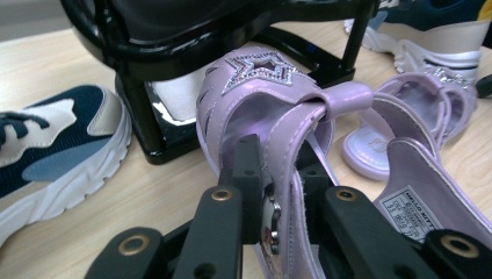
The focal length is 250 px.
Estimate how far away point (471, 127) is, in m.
0.263
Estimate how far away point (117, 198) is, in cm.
20.2
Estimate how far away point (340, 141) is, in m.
0.247
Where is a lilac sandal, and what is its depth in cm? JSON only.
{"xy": [436, 93], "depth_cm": 20.6}
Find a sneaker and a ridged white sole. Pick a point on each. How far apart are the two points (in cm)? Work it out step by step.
Sneaker: pixel (65, 136), depth ≈ 18.2 cm
Ridged white sole: pixel (43, 205), depth ≈ 17.9 cm
Difference across the image ≈ 5.1 cm
Depth difference = 18.2 - 17.9 = 0.3 cm
Straight-line distance = √(difference across the image² + depth difference²) = √(5.1² + 0.3²) = 5.1 cm
